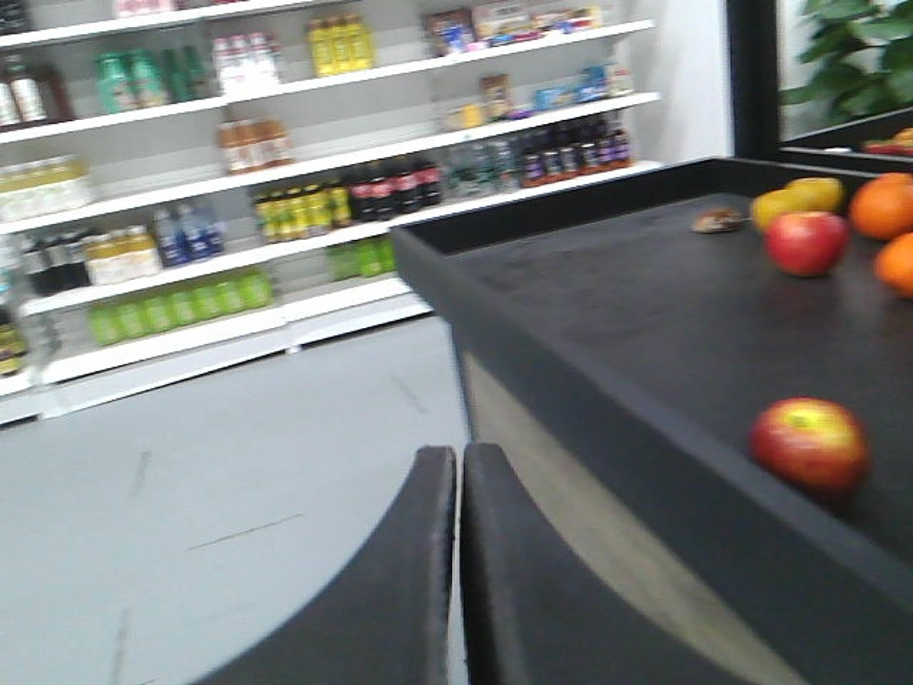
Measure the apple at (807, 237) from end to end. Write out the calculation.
Physical span ≈ 8.6 cm
Endpoints: (807, 211), (807, 276)
Apparent span = 276 − 211 = 65 px
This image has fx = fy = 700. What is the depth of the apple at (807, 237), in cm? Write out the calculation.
Depth = focal length × physical span / apparent span = 700 × 8.6 / 65 = 92.6 cm
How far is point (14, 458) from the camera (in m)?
2.341
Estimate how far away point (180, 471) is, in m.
2.090
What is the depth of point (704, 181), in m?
1.479
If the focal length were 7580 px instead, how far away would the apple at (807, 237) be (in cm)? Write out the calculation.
Depth = focal length × physical span / apparent span = 7580 × 8.6 / 65 = 1002.9 cm
